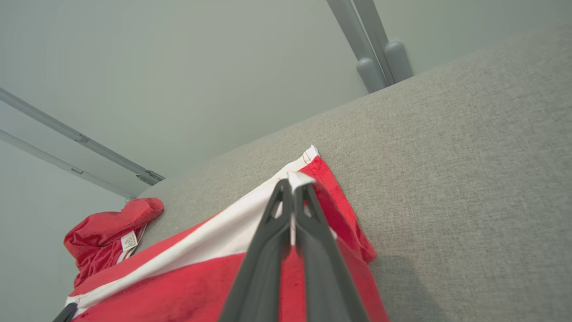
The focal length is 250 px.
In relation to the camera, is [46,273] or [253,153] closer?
[253,153]

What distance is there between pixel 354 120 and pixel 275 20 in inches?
13.68

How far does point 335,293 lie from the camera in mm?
60

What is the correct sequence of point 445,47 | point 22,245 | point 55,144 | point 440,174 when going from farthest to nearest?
point 55,144
point 22,245
point 445,47
point 440,174

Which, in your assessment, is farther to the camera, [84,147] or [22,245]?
[84,147]

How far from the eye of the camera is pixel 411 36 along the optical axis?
1.717 feet

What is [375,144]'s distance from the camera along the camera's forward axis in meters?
0.25

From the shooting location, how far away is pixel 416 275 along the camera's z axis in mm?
166

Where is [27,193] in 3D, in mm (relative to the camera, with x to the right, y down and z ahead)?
(-815, 103, 739)

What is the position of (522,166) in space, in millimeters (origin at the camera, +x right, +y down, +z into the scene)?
(163, 3, 167)

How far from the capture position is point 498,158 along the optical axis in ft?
0.59

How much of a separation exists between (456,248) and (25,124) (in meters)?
1.20

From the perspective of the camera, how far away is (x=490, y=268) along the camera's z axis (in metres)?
0.15

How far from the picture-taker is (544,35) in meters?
0.22

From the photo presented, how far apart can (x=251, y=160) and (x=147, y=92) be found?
0.53 meters

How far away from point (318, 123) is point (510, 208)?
9.09 inches

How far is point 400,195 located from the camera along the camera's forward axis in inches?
8.03

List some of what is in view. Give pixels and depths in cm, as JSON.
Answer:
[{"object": "slanted grey metal post", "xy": [364, 35], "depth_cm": 53.0}]
